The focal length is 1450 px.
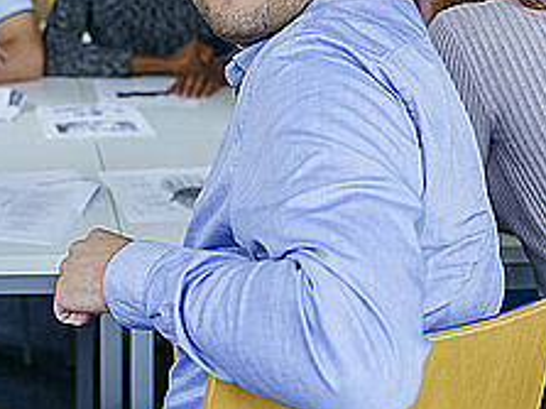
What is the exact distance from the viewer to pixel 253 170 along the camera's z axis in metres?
1.19

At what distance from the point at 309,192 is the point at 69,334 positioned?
8.64ft

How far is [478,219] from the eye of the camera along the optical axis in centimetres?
135

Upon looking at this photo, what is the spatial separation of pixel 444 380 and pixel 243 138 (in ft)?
0.85

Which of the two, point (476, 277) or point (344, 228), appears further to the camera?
point (476, 277)

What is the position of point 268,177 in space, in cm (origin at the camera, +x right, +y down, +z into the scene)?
(0, -2, 117)

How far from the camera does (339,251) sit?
1104 mm

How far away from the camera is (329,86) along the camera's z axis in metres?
1.17

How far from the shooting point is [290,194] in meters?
1.14

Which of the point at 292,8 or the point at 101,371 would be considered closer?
the point at 292,8

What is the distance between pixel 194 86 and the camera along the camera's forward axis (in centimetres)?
326

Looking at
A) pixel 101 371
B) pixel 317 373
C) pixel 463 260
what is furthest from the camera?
pixel 101 371

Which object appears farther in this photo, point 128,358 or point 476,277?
point 128,358

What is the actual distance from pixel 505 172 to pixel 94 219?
0.59 m

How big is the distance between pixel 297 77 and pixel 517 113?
68cm

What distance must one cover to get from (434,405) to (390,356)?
126 mm

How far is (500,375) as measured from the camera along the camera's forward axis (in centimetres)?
125

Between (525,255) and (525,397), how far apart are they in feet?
2.39

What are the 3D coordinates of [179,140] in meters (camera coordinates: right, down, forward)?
(-0.17, -0.12, 2.70)

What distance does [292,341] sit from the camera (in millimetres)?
1093

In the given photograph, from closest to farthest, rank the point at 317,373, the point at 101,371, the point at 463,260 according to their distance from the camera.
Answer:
the point at 317,373
the point at 463,260
the point at 101,371

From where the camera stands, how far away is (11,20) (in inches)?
143

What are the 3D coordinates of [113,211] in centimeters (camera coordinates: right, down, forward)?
(-23, 1, 212)
